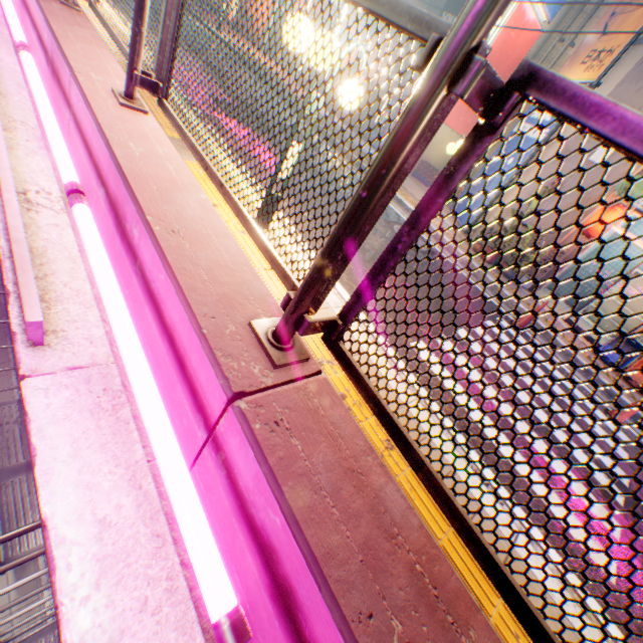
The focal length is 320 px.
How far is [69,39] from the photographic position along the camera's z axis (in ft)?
9.56

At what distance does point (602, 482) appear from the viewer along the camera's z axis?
14.7 ft

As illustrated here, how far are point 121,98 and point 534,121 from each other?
1210cm

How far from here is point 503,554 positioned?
256cm

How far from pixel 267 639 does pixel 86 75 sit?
3.78m

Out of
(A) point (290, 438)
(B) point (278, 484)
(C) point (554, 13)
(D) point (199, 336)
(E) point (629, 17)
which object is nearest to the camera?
(B) point (278, 484)

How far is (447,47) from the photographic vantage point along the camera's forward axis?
798 millimetres

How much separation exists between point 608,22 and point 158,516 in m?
14.8

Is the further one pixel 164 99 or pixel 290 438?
pixel 164 99

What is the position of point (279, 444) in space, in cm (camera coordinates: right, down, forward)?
(-15, 44, 115)

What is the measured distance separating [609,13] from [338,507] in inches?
582

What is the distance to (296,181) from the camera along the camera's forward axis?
7.12m

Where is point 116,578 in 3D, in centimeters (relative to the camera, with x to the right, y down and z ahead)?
(-81, 102, 127)

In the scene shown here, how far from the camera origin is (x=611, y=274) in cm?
1072

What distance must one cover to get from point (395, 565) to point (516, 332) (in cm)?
84

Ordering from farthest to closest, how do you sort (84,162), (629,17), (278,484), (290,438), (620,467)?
(629,17) > (620,467) > (84,162) > (290,438) > (278,484)

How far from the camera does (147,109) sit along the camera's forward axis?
8.48ft

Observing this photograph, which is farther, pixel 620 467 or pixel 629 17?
pixel 629 17

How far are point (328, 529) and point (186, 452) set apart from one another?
86cm

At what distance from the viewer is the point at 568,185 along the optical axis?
8656mm

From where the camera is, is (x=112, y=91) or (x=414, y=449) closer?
(x=414, y=449)

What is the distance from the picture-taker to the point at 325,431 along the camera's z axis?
1.28 metres

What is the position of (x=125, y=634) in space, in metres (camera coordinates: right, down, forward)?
(-0.72, 1.15, 1.18)
